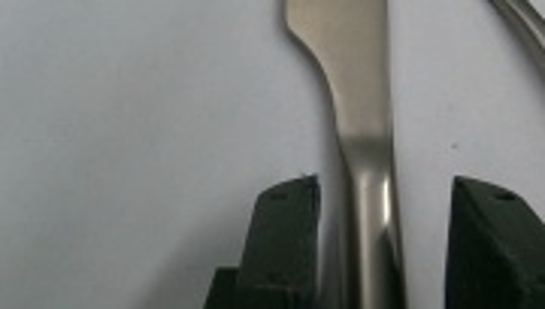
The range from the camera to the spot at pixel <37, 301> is 4.5in.
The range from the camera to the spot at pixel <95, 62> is 5.1in.
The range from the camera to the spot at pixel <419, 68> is 5.3in.
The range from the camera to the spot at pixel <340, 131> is 5.0in.
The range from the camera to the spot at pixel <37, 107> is 4.9in.
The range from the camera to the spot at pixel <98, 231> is 4.7in.
